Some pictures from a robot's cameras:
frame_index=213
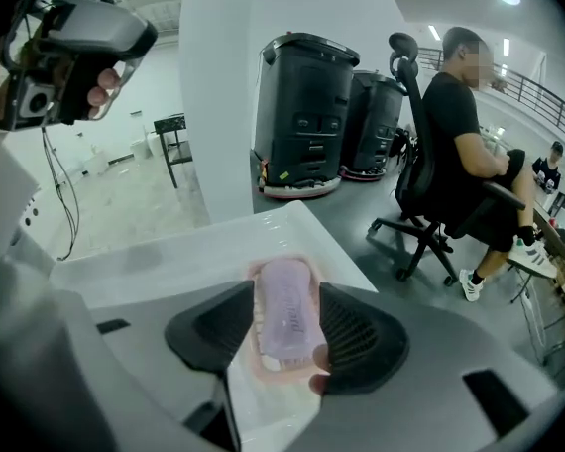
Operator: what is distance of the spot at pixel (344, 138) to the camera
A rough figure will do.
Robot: 4 feet from the camera.
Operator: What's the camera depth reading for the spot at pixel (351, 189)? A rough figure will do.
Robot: Close to 4 feet.
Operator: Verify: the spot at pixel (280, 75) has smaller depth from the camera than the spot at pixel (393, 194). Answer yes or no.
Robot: Yes
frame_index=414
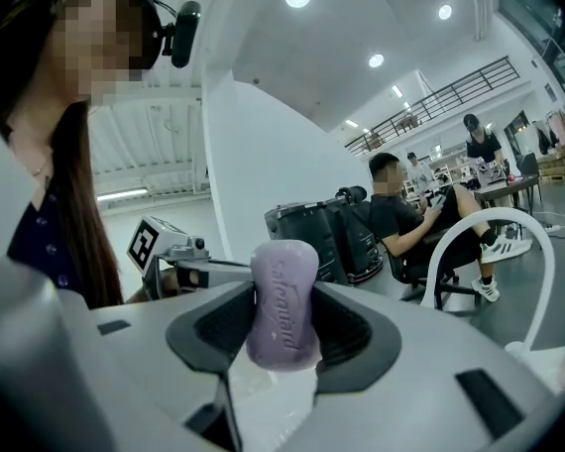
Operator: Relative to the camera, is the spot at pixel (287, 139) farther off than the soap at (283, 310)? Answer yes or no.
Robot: Yes
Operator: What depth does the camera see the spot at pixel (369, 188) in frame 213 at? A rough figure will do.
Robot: 4 feet.
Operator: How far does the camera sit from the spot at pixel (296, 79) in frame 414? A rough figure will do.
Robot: Looks like 12 feet.
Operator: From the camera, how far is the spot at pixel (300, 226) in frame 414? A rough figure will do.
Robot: Close to 4 feet.
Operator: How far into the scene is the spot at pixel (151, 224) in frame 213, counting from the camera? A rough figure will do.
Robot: Estimated at 4 feet.
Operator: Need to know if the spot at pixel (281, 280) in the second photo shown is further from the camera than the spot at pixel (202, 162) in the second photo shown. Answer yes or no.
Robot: No
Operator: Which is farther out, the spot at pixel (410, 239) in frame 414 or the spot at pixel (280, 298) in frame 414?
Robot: The spot at pixel (410, 239) in frame 414, I'd say.
